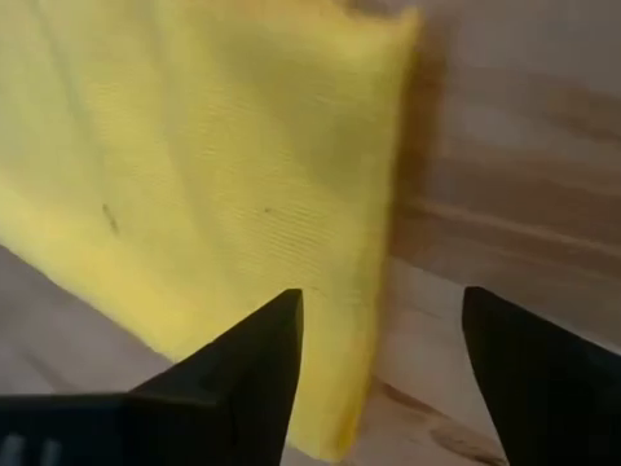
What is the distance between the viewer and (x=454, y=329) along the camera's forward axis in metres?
0.12

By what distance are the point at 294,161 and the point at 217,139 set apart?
0.107 ft

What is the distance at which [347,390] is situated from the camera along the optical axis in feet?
0.47

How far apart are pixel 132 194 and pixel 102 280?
0.205ft

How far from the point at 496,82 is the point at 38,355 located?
355 millimetres

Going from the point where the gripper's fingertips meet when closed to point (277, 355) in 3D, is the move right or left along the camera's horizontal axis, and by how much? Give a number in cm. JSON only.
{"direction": "left", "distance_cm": 2.7}

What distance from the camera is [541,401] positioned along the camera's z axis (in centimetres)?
6.7

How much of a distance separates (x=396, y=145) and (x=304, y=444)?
4.76 inches

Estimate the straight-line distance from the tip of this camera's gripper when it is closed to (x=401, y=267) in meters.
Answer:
0.02

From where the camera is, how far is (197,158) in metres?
0.15

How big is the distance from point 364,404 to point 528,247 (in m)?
0.08

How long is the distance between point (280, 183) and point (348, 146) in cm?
2.9

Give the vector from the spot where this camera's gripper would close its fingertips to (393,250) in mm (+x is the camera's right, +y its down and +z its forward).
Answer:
(4, -14, 13)

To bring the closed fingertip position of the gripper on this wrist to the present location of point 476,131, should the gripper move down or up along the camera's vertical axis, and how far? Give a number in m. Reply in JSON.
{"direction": "up", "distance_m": 0.043}

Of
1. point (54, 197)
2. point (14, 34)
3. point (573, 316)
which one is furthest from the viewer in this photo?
point (54, 197)

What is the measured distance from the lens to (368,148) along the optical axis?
0.11 m

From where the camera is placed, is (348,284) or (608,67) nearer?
(608,67)

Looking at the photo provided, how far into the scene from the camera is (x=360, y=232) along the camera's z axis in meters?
0.12

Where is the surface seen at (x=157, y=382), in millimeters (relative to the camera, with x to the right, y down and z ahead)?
(-22, 22, 63)

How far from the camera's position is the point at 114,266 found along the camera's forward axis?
215mm

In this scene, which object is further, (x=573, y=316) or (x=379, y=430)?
(x=379, y=430)

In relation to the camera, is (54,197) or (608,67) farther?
(54,197)

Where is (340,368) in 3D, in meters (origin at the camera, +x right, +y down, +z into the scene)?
(0.011, 0.046, 0.143)

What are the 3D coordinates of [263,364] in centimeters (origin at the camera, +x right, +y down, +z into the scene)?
(-0.8, 2.2, 7.2)

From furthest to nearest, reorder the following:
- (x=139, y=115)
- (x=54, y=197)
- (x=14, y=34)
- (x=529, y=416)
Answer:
(x=54, y=197) > (x=14, y=34) > (x=139, y=115) > (x=529, y=416)

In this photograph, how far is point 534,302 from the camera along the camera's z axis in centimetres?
10.0

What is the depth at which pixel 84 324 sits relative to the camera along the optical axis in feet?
0.85
